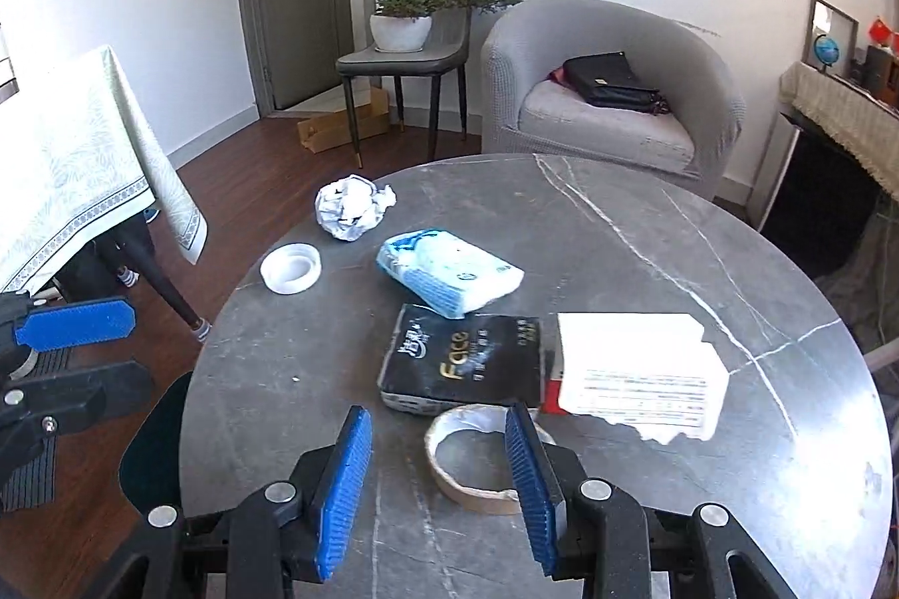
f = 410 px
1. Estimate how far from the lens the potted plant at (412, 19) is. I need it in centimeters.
Approx. 111.4 cm.
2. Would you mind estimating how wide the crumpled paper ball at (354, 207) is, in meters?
Approx. 0.051 m.
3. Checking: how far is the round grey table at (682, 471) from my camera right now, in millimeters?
Approx. 160 mm.
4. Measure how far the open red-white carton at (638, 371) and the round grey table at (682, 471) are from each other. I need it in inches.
Approx. 2.7 in.
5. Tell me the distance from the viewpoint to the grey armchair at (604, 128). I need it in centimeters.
Approx. 90.4 cm.
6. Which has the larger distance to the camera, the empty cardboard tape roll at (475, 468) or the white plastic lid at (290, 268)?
The white plastic lid.
